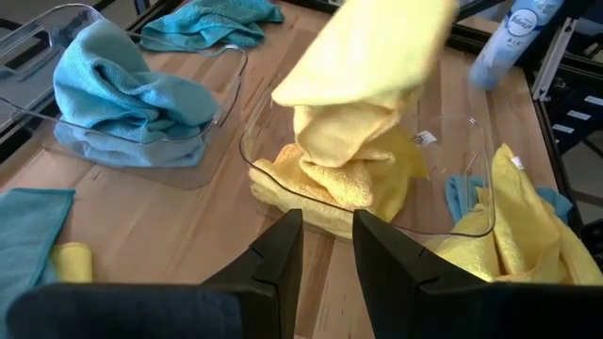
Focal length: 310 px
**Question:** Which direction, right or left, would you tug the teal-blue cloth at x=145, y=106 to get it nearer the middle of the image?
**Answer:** Right

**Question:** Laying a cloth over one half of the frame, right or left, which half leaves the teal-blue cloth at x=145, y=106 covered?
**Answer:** Left

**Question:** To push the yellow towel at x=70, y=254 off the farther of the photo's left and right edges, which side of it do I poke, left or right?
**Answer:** Left

